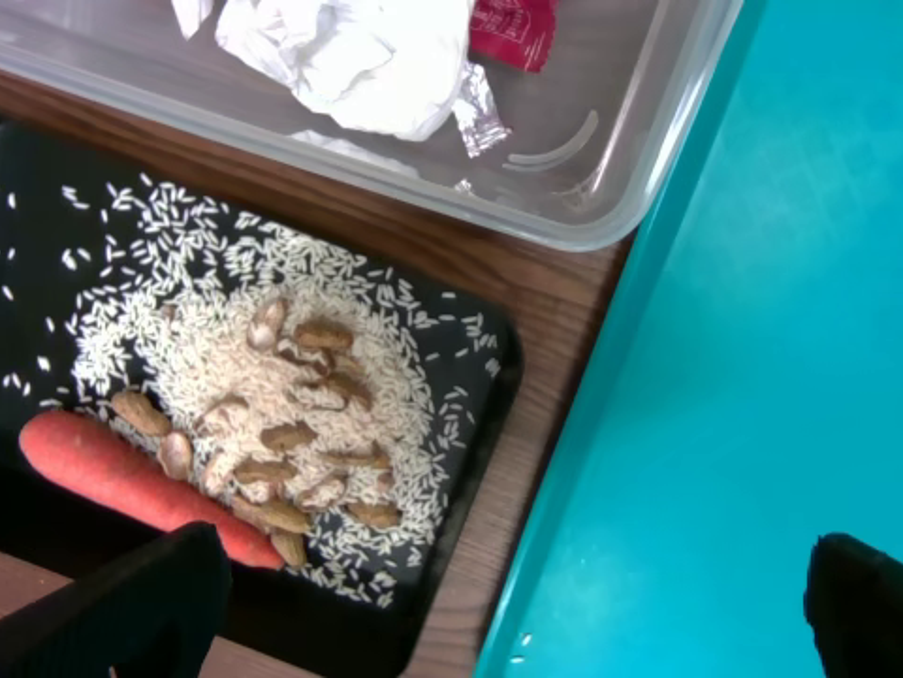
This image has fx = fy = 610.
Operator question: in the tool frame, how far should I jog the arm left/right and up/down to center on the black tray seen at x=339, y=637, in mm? Left: 87 mm, down: 186 mm.
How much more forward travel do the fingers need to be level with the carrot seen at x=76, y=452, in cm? About 15.6 cm.
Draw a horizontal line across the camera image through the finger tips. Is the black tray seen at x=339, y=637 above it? No.
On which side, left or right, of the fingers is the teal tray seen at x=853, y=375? Right.
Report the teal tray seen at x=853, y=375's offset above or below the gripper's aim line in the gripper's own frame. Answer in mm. Down: 55 mm.
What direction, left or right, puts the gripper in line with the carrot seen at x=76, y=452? Left.
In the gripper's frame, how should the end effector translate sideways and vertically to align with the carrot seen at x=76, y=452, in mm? Left: 204 mm, down: 96 mm.
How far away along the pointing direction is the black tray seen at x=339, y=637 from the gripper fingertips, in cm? About 13.0 cm.
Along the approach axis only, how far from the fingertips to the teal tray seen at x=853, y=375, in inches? About 6.1 in.
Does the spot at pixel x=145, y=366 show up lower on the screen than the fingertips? No.
